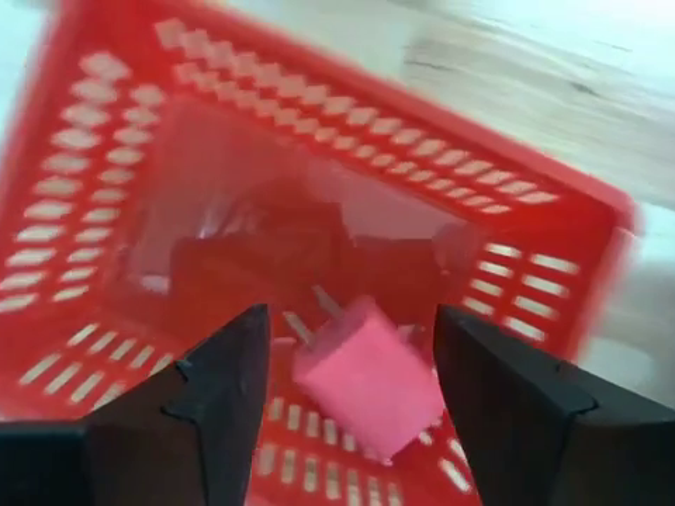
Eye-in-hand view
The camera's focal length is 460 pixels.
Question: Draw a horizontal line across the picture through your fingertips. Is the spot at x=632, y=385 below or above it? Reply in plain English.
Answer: In the picture, the spot at x=632, y=385 is below the fingertips.

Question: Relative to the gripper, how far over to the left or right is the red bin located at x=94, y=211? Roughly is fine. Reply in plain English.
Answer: 8 centimeters left to line up with the red bin.

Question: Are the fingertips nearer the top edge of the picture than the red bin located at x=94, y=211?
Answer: No.

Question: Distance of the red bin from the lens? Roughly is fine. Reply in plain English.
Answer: Approximately 15 centimeters.

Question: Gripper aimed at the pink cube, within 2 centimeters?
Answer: No.

